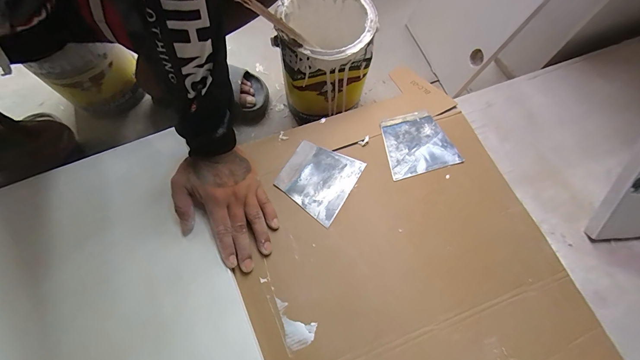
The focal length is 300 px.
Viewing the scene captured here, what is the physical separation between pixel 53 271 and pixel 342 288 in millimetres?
361

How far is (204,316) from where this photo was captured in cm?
35.7

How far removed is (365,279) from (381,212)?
0.309 feet

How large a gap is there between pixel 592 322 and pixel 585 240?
0.347ft

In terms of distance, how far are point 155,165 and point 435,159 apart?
0.409 m

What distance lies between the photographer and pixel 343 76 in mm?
523

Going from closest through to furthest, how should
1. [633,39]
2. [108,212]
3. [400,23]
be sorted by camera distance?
[108,212] → [633,39] → [400,23]

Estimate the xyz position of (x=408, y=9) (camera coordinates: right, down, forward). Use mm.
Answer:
(222, -430, 743)

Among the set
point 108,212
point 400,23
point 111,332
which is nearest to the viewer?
point 111,332

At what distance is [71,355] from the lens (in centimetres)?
33.3

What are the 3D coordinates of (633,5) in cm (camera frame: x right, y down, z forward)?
(53.9, -29.9, 50.7)

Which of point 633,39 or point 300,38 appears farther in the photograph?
point 633,39

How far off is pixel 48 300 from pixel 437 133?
22.19 inches

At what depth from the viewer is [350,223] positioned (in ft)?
1.342

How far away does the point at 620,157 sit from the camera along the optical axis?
0.463 m

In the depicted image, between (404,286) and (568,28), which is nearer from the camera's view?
(404,286)

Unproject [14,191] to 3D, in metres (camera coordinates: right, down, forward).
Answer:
(-0.406, 0.015, 0.392)

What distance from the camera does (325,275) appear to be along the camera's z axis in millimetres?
387

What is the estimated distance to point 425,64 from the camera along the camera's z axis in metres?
0.720

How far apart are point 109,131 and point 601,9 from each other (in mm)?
1071

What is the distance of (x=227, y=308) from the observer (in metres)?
0.360

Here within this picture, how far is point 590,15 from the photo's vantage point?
685 millimetres

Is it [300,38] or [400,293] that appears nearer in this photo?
[400,293]
